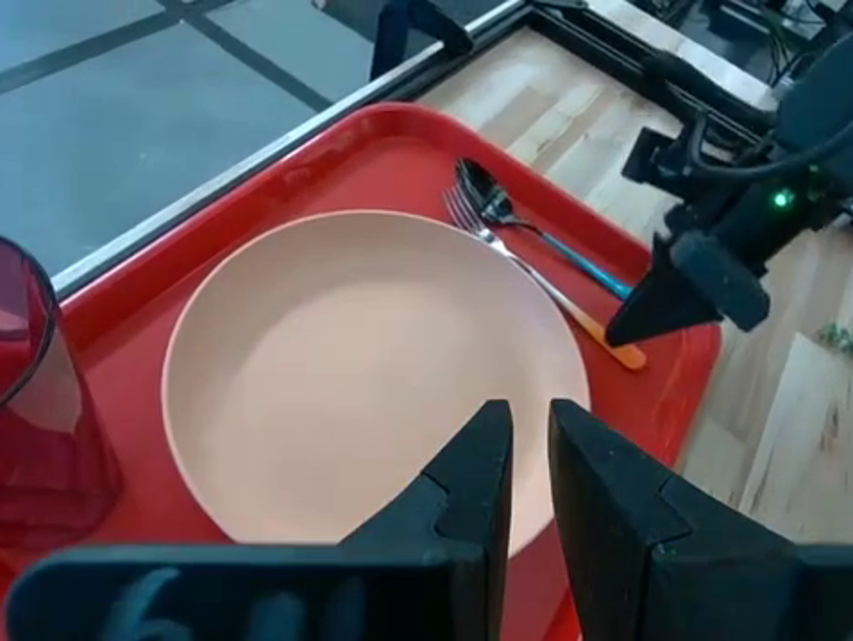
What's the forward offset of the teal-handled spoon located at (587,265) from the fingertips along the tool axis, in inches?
Approx. 14.7 in.

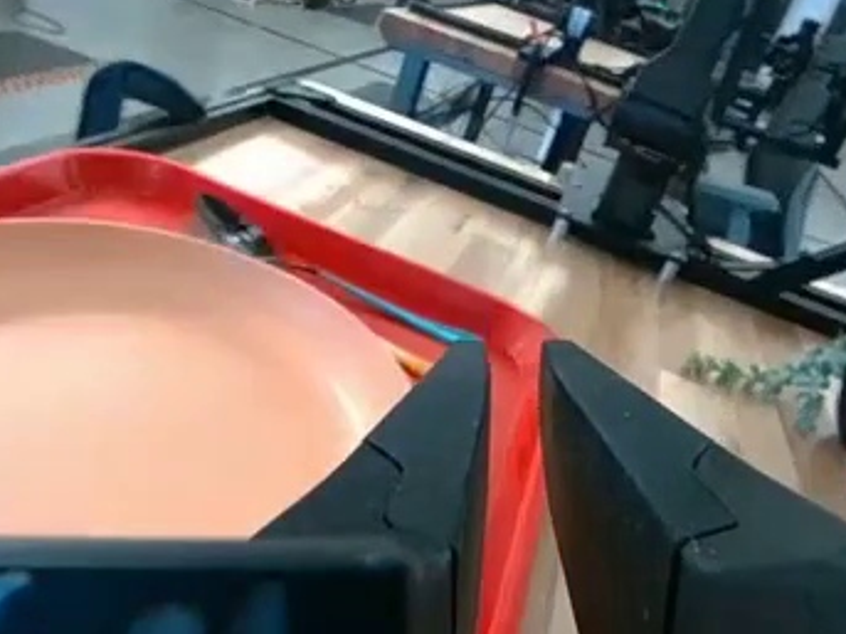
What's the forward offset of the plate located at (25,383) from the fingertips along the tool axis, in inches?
Approx. 7.8 in.

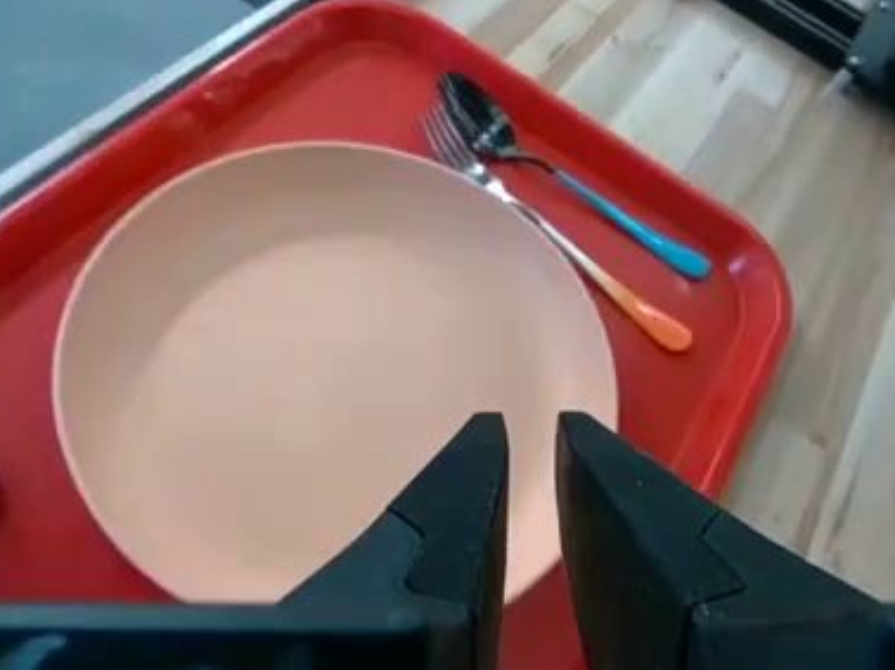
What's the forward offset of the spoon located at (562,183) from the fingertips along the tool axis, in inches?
Approx. 15.3 in.

